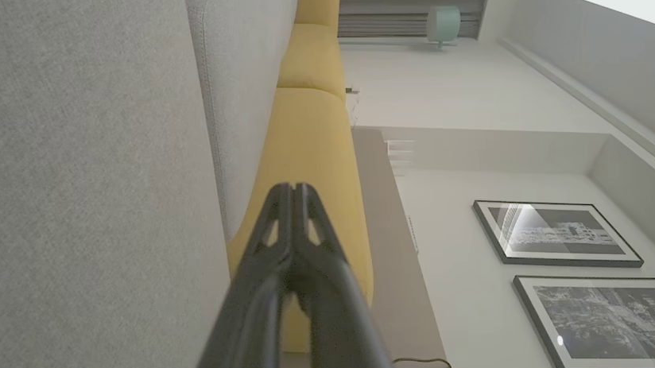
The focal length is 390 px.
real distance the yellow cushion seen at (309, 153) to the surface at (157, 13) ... 1012 millimeters
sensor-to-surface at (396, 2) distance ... 3694 millimeters
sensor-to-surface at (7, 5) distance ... 138 millimeters
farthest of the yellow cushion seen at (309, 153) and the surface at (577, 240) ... the surface at (577, 240)
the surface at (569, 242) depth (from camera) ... 1861 millimeters
